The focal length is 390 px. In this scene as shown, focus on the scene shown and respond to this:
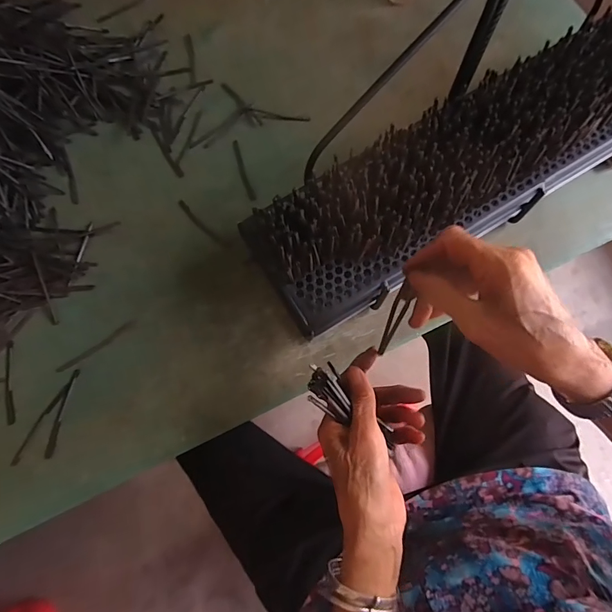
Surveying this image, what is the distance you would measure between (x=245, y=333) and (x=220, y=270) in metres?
0.09

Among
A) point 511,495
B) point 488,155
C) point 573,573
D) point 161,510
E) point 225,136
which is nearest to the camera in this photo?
point 573,573

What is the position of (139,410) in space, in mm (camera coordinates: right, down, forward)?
(-195, 122, 460)

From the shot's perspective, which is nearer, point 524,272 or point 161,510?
point 524,272

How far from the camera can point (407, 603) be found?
344 mm

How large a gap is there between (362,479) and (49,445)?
366 millimetres

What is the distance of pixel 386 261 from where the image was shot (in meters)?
0.41

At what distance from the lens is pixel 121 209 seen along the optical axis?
0.52m

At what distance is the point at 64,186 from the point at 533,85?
1.948 ft

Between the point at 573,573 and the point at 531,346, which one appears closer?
the point at 531,346

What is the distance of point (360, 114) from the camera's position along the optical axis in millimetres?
546

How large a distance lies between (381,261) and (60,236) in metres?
0.41

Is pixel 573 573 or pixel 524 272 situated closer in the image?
pixel 524 272

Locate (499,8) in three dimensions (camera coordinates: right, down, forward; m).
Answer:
(0.180, -0.276, 0.357)

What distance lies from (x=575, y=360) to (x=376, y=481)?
0.533ft

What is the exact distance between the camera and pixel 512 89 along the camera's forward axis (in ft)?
1.36

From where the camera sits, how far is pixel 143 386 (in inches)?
18.40

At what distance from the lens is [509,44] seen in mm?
602

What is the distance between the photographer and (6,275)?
48.8 cm

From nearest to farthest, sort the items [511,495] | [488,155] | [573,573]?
1. [573,573]
2. [488,155]
3. [511,495]

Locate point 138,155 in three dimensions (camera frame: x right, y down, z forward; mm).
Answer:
(-235, -211, 548)

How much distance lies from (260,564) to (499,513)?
0.927 ft

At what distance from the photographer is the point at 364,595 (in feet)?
0.92
